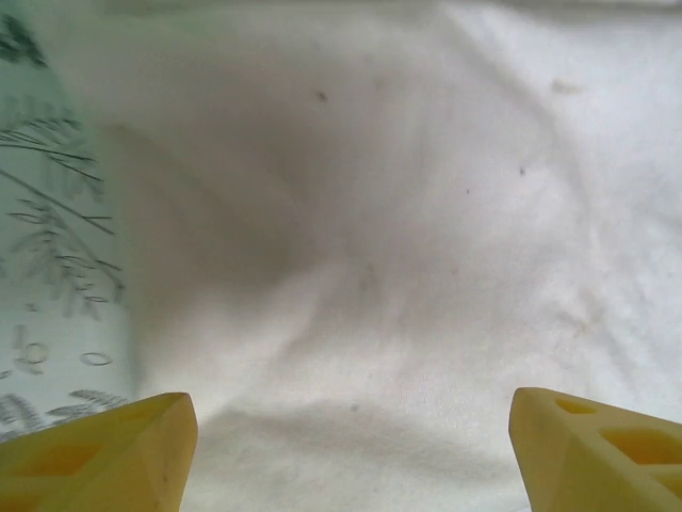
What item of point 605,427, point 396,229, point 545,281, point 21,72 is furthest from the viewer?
point 545,281

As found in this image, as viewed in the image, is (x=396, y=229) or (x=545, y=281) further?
(x=545, y=281)

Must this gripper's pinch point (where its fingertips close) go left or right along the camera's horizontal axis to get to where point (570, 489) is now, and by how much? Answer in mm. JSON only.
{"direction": "right", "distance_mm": 37}

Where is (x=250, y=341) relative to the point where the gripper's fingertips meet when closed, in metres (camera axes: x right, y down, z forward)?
(-0.035, -0.005, 0.052)

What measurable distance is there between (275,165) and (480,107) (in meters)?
0.091

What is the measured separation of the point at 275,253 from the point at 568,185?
13.7 cm

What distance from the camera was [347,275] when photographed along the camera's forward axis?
0.513 feet

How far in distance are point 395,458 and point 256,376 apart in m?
0.067

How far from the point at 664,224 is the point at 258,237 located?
0.189m

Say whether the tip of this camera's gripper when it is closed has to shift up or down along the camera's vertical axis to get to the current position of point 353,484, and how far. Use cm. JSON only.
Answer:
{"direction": "down", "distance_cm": 5.4}

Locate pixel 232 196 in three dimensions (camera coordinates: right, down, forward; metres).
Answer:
(-0.038, -0.020, 0.142)

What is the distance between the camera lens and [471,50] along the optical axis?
171 millimetres

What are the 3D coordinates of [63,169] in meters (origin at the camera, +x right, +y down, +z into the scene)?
(-0.086, -0.027, 0.126)

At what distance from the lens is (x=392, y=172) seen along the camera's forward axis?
0.528 feet

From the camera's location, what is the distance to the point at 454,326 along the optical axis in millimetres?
173

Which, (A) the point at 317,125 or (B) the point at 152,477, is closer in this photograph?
(B) the point at 152,477

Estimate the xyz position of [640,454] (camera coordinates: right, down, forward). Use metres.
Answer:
(0.052, 0.035, 0.072)

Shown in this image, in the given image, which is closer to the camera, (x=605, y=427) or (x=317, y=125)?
(x=605, y=427)

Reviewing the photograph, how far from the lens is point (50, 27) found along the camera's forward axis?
0.123 m

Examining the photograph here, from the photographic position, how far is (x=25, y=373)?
12.4cm

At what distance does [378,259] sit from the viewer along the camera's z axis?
160mm

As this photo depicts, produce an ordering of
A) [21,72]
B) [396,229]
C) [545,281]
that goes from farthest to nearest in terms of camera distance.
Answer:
[545,281] > [396,229] > [21,72]

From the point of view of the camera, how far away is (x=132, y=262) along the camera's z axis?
133 millimetres

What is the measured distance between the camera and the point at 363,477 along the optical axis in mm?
161

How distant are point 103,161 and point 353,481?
144 mm

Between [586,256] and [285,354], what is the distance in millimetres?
144

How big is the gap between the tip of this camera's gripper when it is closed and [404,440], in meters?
0.086
